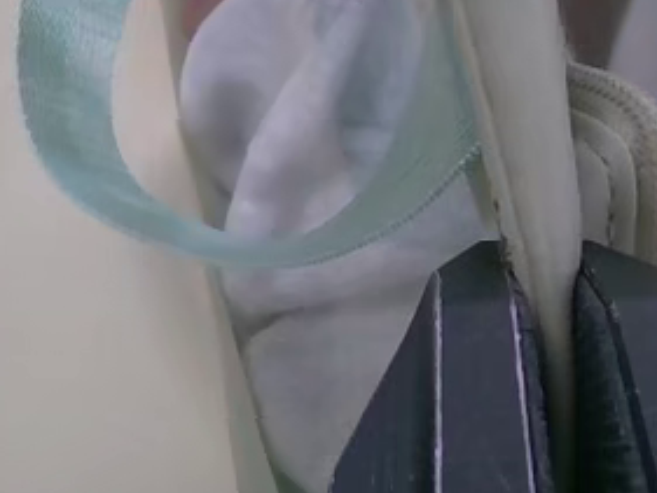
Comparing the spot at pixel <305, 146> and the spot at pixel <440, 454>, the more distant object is the spot at pixel <305, 146>.
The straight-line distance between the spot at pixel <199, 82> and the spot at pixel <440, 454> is 16.6 cm.
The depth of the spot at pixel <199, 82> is 21.7 cm.
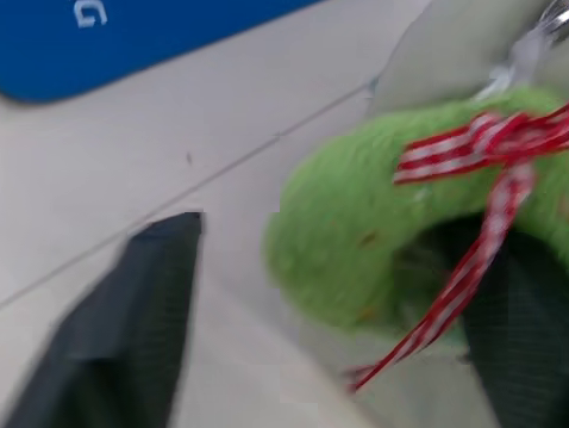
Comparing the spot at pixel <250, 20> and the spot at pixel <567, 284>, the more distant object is the spot at pixel <250, 20>.
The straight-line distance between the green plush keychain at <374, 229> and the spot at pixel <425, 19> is 5.0 cm.
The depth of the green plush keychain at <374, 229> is 7.9 cm.
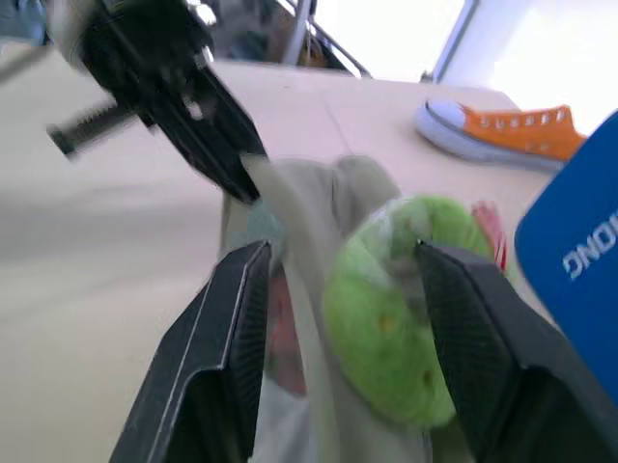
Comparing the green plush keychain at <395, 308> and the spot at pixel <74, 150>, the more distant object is the spot at pixel <74, 150>.
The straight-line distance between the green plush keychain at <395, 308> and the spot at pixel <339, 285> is 1.6 cm.
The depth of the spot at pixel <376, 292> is 10.3 cm.
